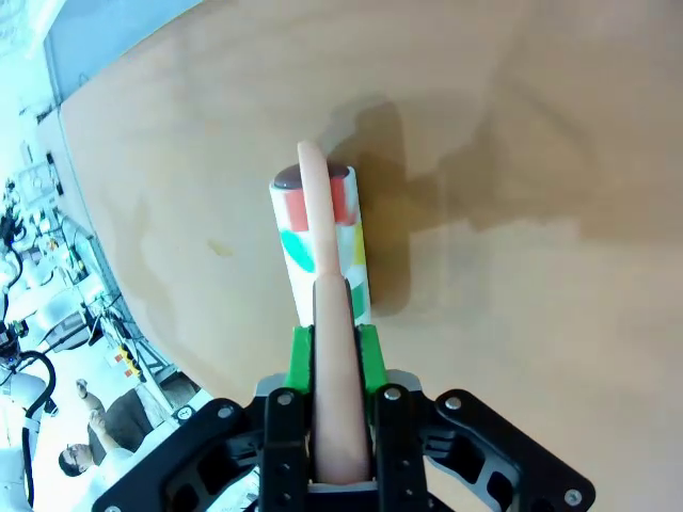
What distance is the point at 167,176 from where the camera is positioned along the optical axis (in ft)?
1.242

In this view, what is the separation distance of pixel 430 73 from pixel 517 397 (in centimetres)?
19.5

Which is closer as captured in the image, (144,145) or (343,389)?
(343,389)

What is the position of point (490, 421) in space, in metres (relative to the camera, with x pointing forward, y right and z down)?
(0.096, 0.041, 0.044)

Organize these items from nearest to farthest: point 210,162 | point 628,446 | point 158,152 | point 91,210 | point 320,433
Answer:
point 320,433 < point 628,446 < point 210,162 < point 158,152 < point 91,210

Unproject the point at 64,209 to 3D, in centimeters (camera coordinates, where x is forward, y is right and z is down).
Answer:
(185.1, -164.1, -31.4)

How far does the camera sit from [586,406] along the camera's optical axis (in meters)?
0.184

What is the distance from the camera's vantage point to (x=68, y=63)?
302.5cm

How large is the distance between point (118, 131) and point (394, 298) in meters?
0.418

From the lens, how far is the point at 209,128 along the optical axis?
0.951ft

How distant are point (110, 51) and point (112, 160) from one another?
2728 mm

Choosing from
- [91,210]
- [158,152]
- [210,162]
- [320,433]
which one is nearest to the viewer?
[320,433]

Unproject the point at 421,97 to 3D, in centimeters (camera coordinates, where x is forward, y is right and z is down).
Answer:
(17.2, 3.8, -8.0)

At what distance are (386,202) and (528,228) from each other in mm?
81

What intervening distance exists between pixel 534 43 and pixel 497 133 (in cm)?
4.5

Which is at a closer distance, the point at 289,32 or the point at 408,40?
the point at 408,40

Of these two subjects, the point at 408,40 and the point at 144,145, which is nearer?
the point at 408,40

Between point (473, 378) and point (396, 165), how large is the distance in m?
0.142

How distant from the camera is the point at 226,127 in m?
0.275

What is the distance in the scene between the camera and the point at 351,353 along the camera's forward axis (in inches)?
5.15

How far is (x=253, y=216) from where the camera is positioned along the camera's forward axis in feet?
0.998

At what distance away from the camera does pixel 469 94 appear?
156 mm

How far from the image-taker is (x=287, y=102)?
0.740 ft
